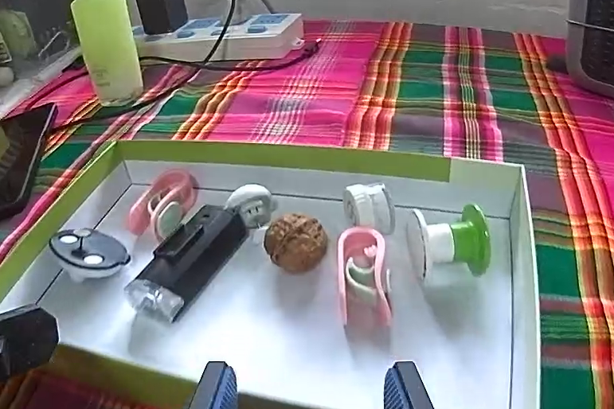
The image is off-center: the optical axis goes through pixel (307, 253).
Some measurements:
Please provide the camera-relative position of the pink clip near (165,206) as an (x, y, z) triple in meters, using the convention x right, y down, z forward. (-0.077, -0.026, 0.262)
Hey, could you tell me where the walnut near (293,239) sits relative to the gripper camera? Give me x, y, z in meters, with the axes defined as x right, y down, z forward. (-0.005, -0.007, 0.224)
